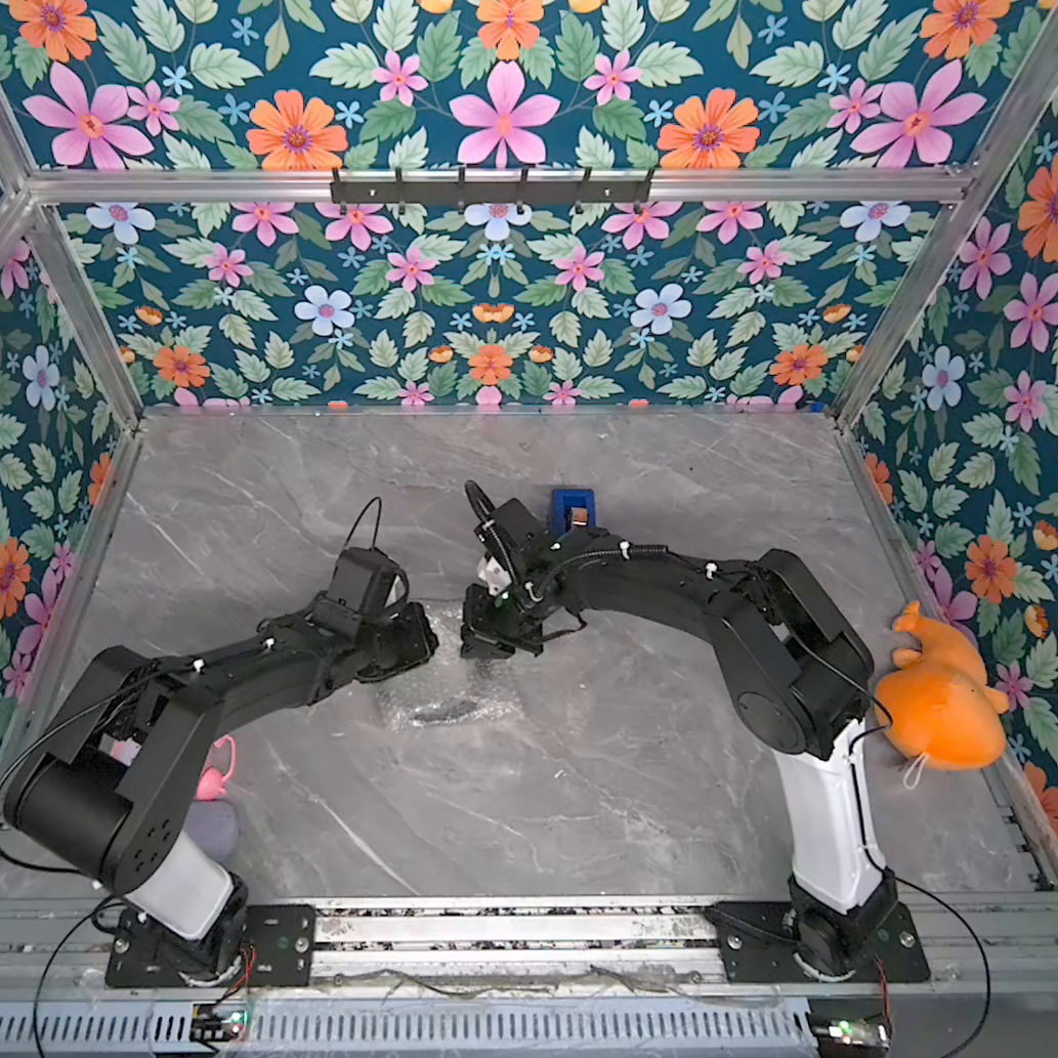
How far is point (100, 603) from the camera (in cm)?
101.0
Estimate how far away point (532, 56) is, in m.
0.847
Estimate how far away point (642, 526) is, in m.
1.086
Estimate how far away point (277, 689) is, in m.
0.604
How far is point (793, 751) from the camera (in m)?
0.550
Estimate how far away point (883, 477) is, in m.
1.187
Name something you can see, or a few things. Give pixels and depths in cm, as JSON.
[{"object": "black dinner plate", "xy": [454, 710], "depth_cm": 88.6}]
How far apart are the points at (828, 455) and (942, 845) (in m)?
0.570
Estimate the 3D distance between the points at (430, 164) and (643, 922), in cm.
89.8
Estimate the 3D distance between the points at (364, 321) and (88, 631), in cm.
57.6
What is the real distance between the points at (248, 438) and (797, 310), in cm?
86.9
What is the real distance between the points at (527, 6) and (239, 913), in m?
0.937
